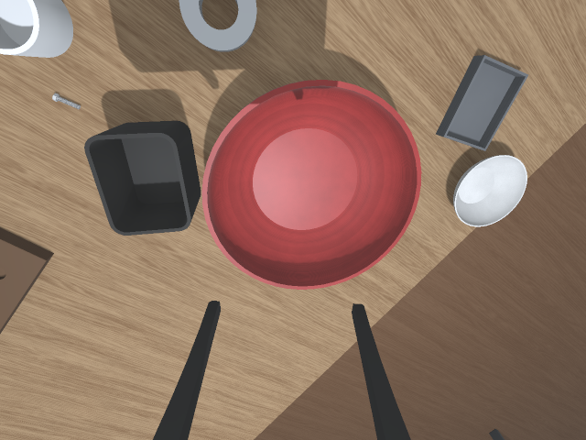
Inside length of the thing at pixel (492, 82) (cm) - 7.8 cm
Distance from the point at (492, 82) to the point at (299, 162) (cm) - 22.7 cm
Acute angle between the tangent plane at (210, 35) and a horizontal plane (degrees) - 0 deg
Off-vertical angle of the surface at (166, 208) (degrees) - 0 deg
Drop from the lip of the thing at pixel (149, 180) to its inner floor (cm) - 6.5 cm
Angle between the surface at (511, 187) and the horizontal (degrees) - 51 deg
